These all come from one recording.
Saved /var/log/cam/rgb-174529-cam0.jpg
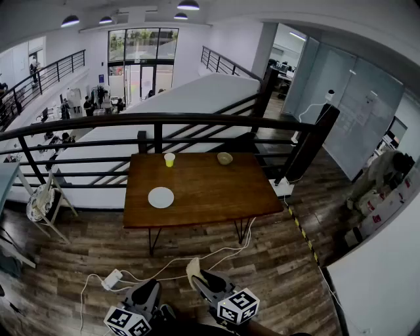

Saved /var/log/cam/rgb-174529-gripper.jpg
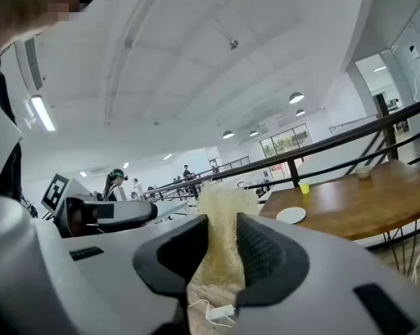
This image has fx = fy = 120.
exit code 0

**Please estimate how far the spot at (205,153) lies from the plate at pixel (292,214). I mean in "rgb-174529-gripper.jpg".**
About 534.5 cm

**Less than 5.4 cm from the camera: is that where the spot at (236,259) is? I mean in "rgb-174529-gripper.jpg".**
No

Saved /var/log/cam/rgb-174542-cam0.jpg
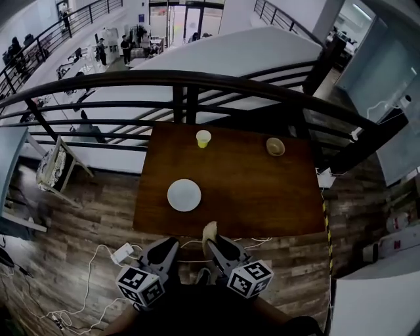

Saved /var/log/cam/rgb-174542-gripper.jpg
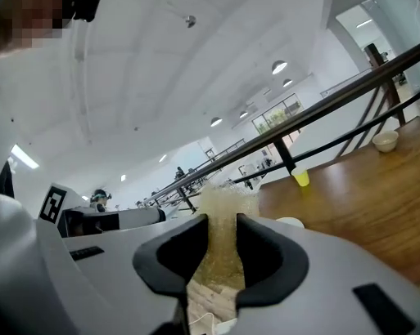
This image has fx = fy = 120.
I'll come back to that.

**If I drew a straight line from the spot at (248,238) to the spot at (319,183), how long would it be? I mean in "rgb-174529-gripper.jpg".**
About 105.4 cm

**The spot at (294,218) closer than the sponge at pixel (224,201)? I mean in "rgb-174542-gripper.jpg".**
No

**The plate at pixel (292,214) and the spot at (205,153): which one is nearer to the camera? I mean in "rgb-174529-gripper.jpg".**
The plate at pixel (292,214)

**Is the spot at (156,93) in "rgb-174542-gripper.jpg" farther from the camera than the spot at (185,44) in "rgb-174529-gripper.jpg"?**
Yes

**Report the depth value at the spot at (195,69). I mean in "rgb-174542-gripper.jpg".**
About 313.4 cm

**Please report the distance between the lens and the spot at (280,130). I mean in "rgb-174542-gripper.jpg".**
About 64.4 cm

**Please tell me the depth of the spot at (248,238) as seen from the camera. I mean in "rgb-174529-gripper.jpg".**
About 8.5 cm

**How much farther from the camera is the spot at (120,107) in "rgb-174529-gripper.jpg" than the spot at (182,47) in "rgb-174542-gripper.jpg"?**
88.2 cm

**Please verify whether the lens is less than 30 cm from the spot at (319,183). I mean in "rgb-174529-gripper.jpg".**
No

